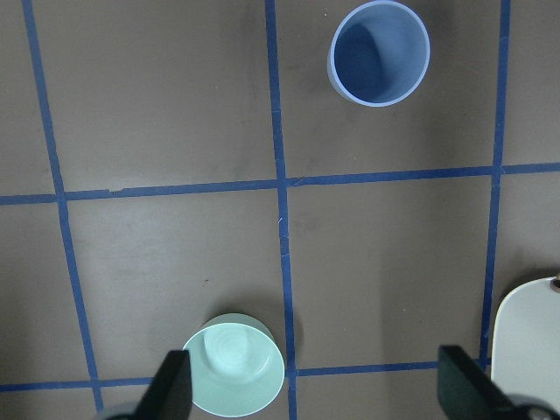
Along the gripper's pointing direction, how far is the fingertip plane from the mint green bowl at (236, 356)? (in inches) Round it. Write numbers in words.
Twelve inches
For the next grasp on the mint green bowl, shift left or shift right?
Left
